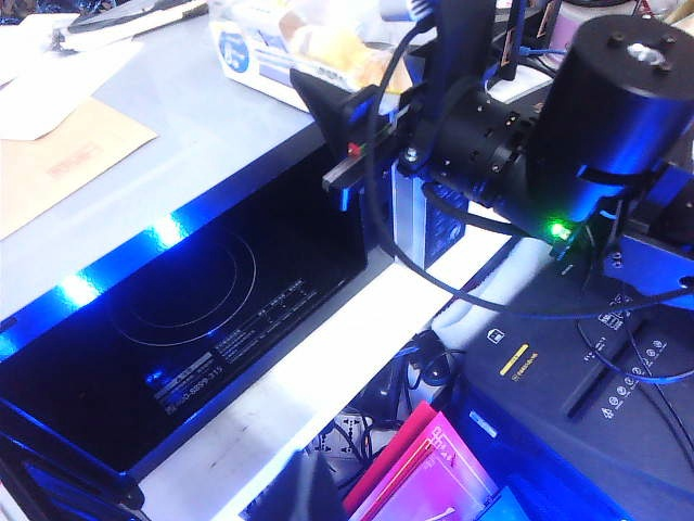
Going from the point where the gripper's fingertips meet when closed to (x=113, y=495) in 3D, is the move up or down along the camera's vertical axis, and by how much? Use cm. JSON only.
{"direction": "down", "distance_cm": 14.5}

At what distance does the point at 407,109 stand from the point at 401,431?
574 millimetres

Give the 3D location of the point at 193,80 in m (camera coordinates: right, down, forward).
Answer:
(-0.126, -0.140, 0.384)

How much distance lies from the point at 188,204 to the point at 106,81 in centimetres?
16.7

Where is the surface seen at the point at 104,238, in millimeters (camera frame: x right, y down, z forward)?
(-146, -14, 288)

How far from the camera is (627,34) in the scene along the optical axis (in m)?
0.196

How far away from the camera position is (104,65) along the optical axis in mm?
405

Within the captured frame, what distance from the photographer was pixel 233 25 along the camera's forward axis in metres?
0.335

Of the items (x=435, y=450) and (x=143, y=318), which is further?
(x=435, y=450)

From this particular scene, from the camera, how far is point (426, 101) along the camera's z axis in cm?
26.9

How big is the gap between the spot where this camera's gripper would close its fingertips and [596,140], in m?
0.175

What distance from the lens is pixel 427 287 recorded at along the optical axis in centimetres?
56.8

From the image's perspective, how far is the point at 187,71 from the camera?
1.288ft

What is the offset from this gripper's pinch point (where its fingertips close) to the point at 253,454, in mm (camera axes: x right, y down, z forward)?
(-88, 144, 373)

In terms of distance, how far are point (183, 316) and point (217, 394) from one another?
10.0 centimetres

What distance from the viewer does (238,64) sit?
0.360 metres

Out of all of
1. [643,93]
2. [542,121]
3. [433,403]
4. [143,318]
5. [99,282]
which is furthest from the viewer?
[433,403]

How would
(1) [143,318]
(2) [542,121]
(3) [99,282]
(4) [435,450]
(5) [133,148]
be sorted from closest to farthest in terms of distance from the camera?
(2) [542,121] → (3) [99,282] → (5) [133,148] → (1) [143,318] → (4) [435,450]

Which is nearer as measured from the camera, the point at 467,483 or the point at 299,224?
the point at 299,224

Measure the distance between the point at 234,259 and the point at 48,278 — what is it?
0.938ft

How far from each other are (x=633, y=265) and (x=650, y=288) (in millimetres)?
16

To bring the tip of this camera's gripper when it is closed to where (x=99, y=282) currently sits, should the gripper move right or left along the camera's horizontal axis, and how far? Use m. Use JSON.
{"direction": "left", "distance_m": 0.140}

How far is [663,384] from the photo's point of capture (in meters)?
0.702

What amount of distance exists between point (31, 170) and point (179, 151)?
0.097 meters

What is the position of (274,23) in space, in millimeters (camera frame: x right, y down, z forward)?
(-51, -149, 309)

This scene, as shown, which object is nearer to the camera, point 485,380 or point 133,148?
point 133,148

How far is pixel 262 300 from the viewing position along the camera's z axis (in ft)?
1.707
